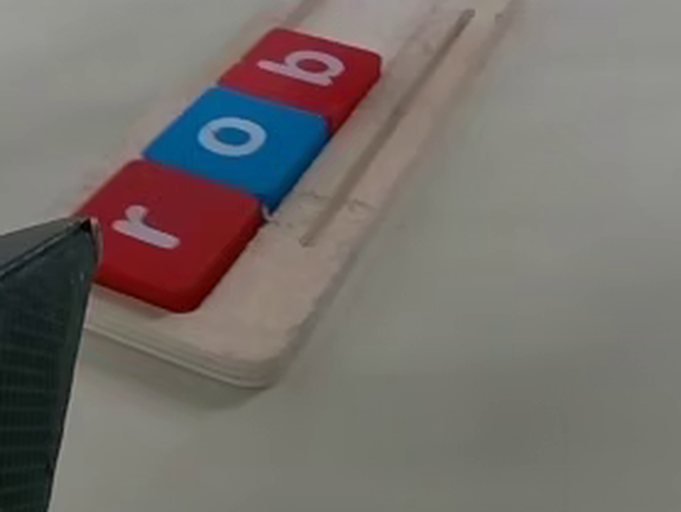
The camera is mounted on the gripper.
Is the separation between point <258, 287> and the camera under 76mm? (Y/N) N
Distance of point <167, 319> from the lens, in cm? It's about 16.4cm away.
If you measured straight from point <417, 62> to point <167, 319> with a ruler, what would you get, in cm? Approximately 9.9cm.
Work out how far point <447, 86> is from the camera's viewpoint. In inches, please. Looks like 8.8in.
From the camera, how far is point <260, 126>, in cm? That's 20.1cm.
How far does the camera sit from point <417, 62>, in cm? 23.0cm or so.
